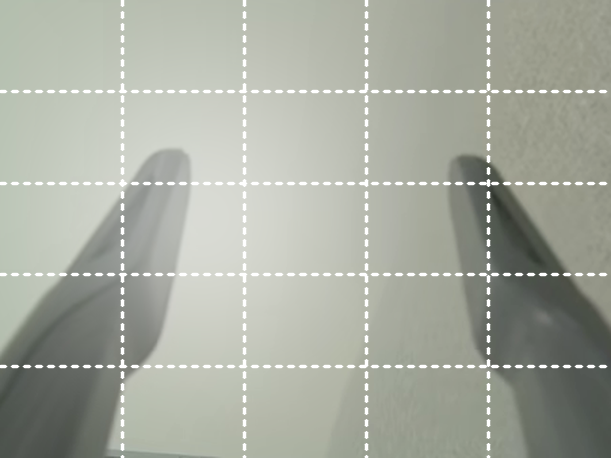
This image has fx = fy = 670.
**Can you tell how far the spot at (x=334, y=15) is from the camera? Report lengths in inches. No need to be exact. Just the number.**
27

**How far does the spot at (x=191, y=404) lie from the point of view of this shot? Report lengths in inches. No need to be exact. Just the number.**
47

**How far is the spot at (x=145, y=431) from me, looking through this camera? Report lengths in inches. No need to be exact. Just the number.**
49

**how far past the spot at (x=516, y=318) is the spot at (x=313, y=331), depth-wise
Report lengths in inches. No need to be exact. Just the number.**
38

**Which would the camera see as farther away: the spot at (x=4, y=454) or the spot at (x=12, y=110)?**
spot at (x=12, y=110)

